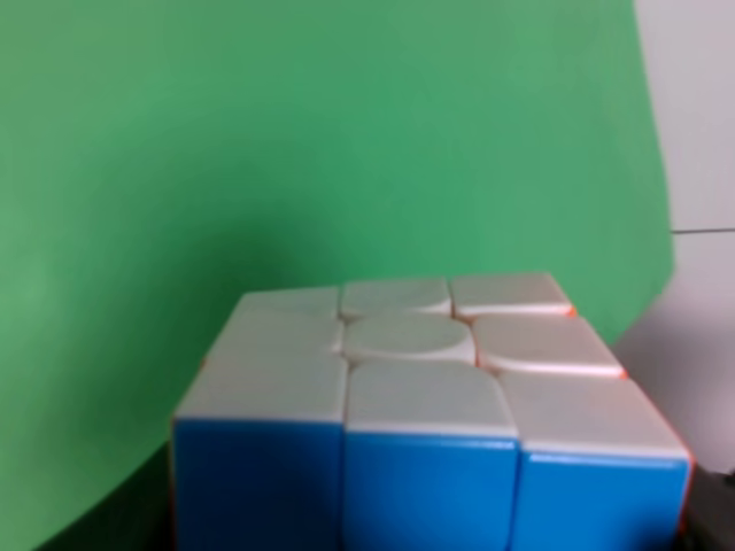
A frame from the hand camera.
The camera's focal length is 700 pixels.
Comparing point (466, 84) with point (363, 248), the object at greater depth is point (466, 84).
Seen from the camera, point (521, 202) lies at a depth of fifty-one centimetres.
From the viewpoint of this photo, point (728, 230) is sixty-one centimetres away.
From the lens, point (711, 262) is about sixty-three centimetres away.
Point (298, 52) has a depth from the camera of thirty-nine centimetres.
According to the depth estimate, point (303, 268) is thirty-nine centimetres from the camera.
